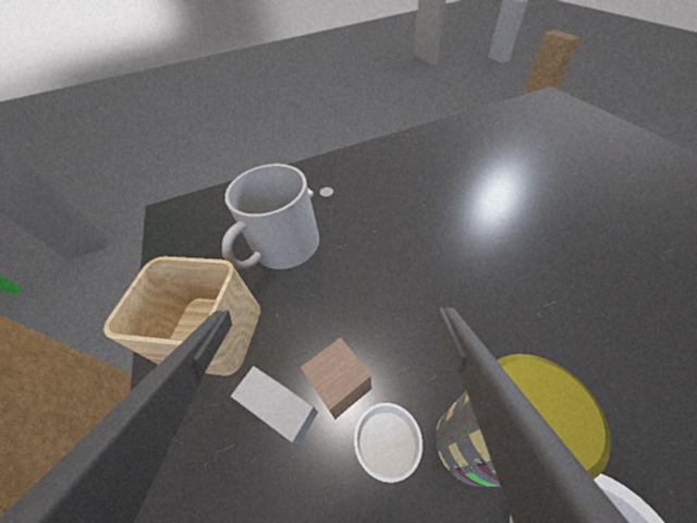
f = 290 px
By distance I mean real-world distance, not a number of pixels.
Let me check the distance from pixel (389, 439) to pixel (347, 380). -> about 6 cm
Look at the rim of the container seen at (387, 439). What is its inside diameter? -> about 5 cm
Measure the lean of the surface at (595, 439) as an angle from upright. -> about 90°
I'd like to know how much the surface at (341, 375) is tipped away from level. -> about 0°
